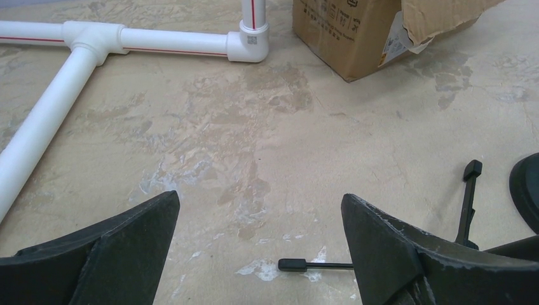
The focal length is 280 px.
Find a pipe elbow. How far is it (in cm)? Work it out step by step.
Pixel: (248, 41)
Edge pixels: (227, 40), (268, 42)
Apparent span = sqrt((268 - 227)^2 + (42 - 40)^2) = 41 px
Real span ≈ 4.8 cm
Depth = focal length * real span / apparent span = 280 * 4.8 / 41 = 32.8 cm
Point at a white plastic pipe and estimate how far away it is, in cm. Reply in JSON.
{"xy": [21, 155], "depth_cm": 23.6}
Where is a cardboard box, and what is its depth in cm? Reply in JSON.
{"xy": [361, 34], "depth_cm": 27.5}
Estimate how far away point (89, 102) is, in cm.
30.1
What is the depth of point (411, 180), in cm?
26.2
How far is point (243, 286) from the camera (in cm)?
21.0
